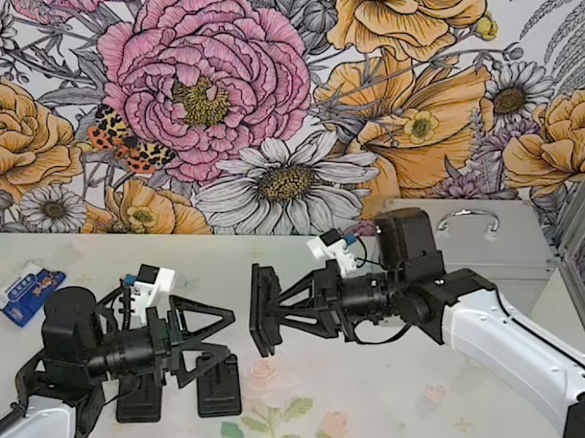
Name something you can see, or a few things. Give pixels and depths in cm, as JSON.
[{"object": "blue white packet", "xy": [25, 302], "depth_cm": 112.3}]
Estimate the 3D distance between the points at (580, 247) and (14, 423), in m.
1.130
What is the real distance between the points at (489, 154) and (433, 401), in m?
0.462
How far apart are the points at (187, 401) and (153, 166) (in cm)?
42.8
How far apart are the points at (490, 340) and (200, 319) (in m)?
0.602
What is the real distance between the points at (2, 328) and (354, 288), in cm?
65.4
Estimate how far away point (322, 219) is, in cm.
124.5
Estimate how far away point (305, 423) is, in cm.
99.9
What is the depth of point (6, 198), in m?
1.198
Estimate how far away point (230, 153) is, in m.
1.122
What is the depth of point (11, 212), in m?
1.228
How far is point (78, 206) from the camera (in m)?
1.219
